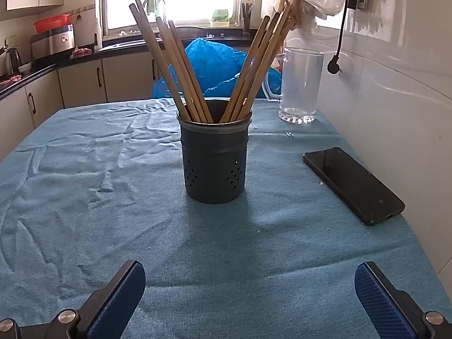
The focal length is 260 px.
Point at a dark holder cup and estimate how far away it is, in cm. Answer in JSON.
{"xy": [213, 150], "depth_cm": 25.0}
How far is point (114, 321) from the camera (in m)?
0.075
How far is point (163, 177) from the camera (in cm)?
32.6
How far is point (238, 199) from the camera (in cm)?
30.2
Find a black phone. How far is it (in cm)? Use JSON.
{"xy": [373, 202], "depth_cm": 29.8}
